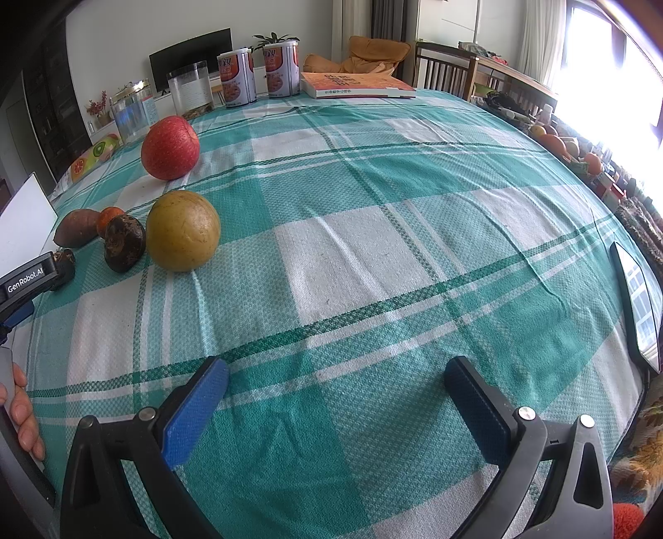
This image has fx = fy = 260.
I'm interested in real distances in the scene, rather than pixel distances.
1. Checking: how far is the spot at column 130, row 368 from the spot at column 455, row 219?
23.6 centimetres
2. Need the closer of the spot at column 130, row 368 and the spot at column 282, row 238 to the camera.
the spot at column 130, row 368
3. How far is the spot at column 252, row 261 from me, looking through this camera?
14.6 centimetres
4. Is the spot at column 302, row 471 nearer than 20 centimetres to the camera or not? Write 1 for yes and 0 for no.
1
